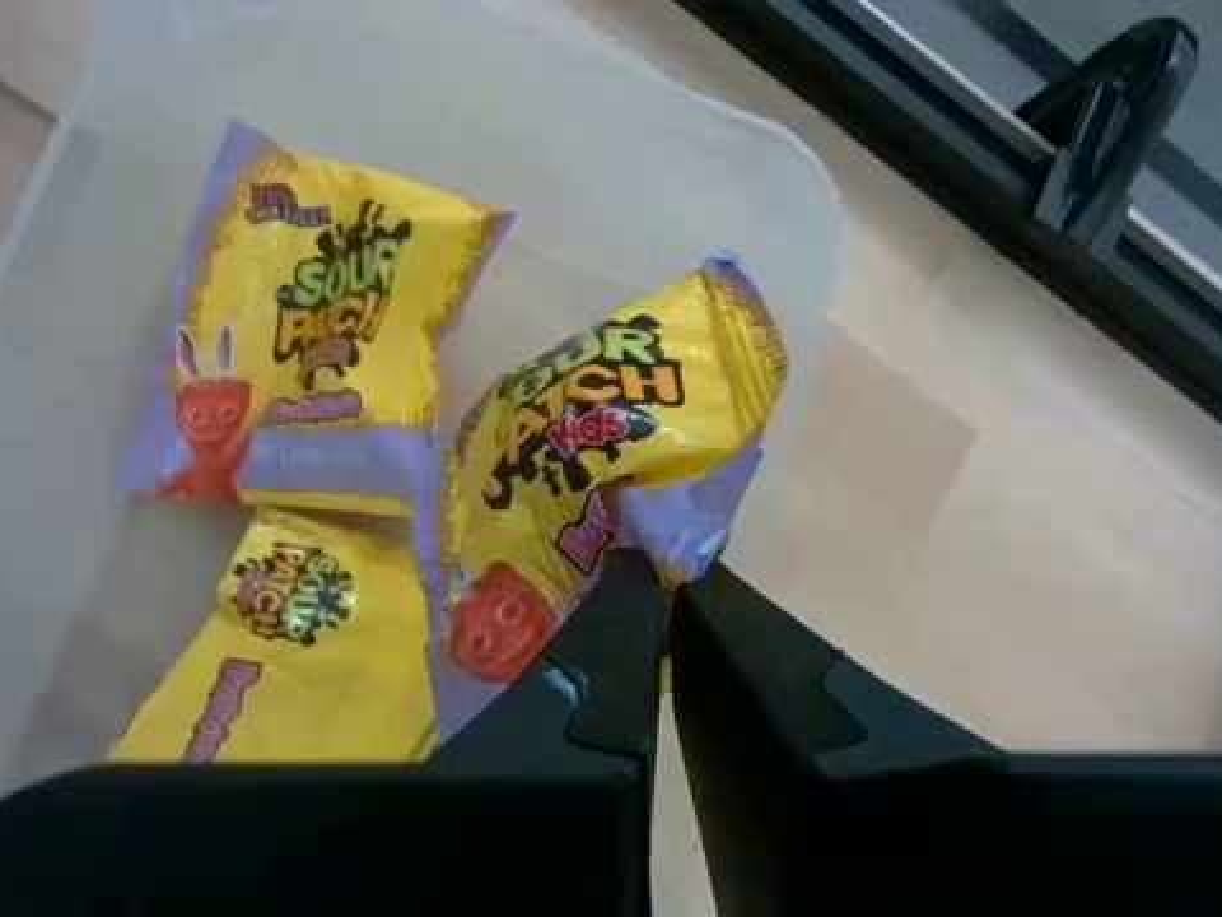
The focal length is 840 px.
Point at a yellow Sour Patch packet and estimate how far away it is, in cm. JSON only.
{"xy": [334, 253], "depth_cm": 17.0}
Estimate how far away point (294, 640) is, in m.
0.161
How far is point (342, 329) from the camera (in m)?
0.171
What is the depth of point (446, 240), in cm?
17.3
